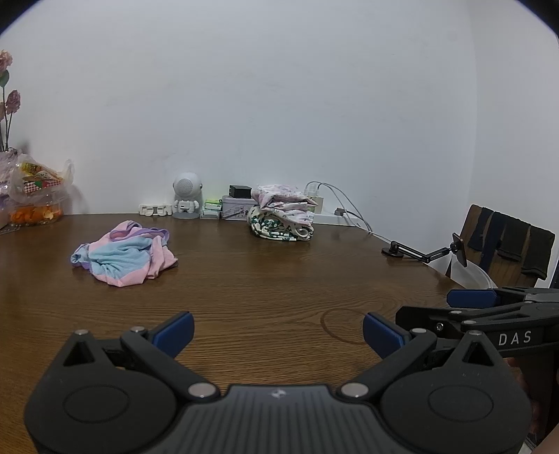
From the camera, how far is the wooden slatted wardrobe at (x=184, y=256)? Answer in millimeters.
Wooden slatted wardrobe not found.
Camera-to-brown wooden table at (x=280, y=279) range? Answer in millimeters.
Approximately 411 mm.
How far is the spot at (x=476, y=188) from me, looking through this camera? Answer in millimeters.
Approximately 1017 mm.
